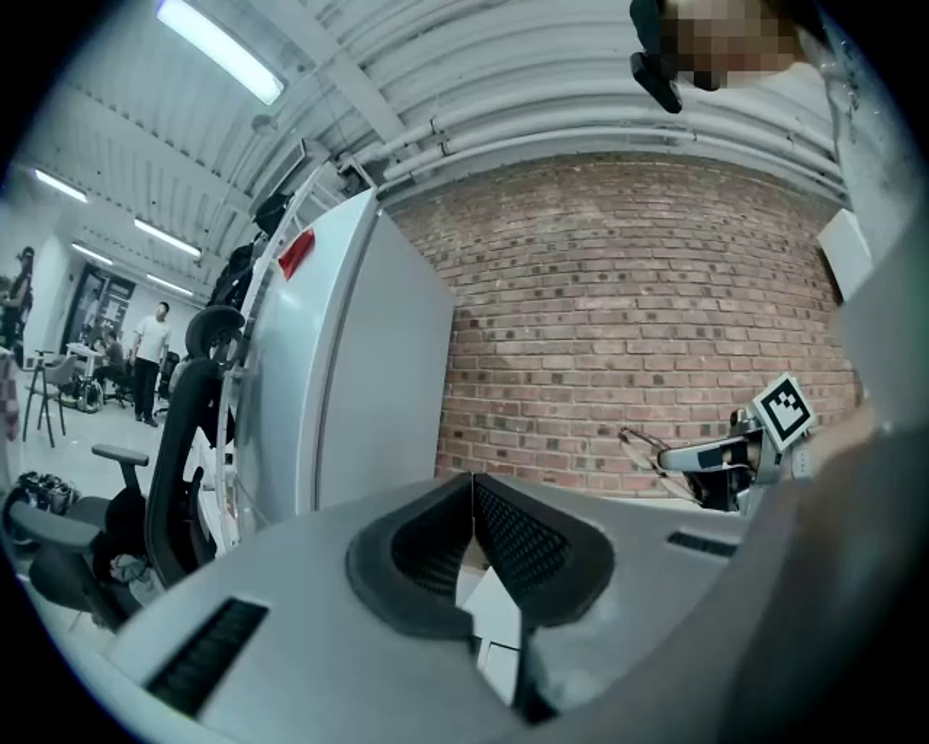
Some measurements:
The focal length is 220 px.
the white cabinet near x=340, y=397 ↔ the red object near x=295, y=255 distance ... 45 cm.
